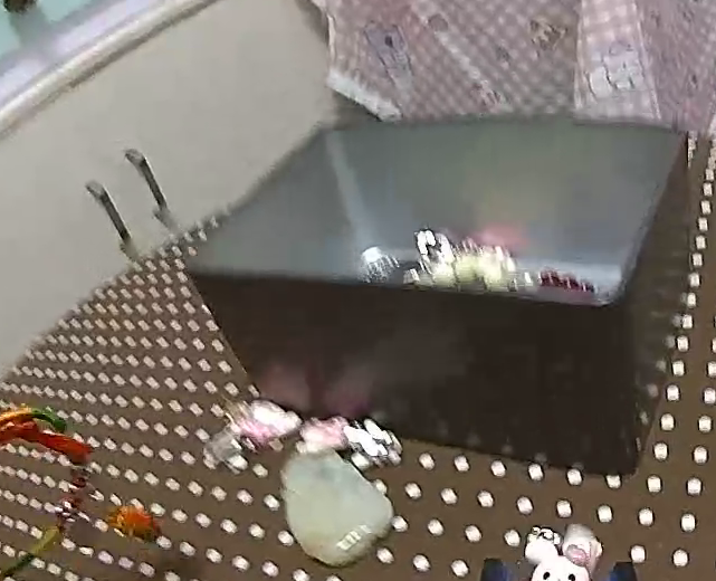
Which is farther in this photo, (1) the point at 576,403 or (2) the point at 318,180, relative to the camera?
(2) the point at 318,180

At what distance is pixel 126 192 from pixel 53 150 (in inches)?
4.88

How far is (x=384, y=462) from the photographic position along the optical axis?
0.22m

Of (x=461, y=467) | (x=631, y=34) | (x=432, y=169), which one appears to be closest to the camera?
(x=461, y=467)

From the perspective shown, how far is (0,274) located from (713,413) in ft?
2.50

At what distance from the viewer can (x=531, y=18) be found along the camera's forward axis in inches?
34.37

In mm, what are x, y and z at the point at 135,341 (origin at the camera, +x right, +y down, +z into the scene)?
(-111, 21, 330)

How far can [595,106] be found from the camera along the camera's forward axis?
0.82 m

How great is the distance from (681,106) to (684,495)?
0.97 m

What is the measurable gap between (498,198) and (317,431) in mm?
110

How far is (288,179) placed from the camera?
10.30 inches

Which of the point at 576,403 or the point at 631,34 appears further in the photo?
the point at 631,34

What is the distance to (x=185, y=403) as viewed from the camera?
277mm

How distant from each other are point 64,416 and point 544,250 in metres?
0.23

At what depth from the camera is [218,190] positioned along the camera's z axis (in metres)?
0.97

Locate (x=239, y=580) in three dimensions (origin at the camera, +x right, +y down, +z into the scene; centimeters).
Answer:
(-4.1, 8.7, 20.1)

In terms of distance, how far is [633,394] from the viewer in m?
0.17

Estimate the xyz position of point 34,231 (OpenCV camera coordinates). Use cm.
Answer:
(-39.1, -8.2, 76.0)

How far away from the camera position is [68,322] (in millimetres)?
375

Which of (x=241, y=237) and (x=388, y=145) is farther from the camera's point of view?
(x=388, y=145)

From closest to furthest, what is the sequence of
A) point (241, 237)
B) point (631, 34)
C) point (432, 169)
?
point (241, 237) < point (432, 169) < point (631, 34)

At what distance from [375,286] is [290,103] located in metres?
0.93

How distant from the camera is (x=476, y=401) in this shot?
191mm
